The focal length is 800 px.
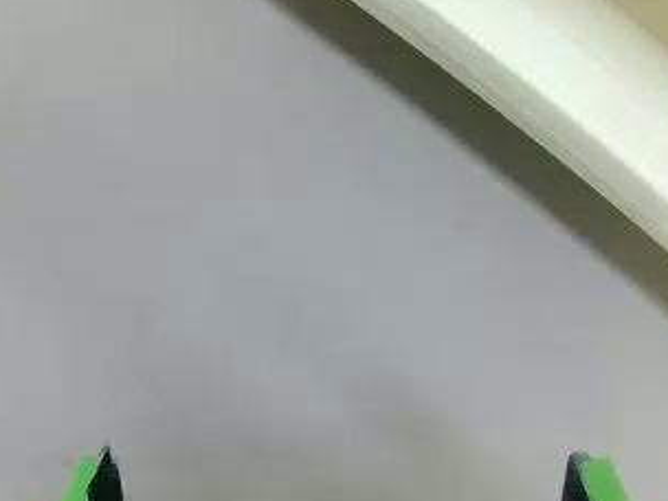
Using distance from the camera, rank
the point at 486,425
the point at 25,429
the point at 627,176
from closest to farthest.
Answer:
the point at 627,176, the point at 25,429, the point at 486,425

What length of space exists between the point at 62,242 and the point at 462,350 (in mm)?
136

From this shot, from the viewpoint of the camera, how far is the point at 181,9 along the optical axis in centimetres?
26.6

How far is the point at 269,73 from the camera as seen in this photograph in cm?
26.6

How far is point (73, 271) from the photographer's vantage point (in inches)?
9.74

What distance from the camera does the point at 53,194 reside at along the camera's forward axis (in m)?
0.250

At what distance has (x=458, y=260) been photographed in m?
0.266

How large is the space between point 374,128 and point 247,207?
0.051 m

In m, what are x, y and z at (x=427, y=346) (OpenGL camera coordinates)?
(0.031, -0.031, -0.260)

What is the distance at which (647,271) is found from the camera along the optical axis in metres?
0.275

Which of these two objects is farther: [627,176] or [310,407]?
[310,407]

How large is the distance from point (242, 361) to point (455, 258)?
0.079 m

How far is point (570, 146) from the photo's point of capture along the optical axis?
0.215 meters

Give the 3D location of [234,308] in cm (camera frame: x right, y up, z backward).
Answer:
(-3.2, -1.9, -25.3)

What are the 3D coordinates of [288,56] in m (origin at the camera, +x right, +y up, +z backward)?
(-0.015, 0.067, -0.268)

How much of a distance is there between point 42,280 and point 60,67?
0.241 ft

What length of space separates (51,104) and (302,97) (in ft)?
0.280

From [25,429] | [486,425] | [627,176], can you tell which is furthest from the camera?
[486,425]

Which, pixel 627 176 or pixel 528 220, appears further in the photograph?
pixel 528 220

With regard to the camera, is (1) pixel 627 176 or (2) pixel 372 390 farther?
(2) pixel 372 390

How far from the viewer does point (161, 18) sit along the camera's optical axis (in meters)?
0.264

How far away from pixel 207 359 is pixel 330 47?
4.51 inches

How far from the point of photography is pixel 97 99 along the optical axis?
0.257 m
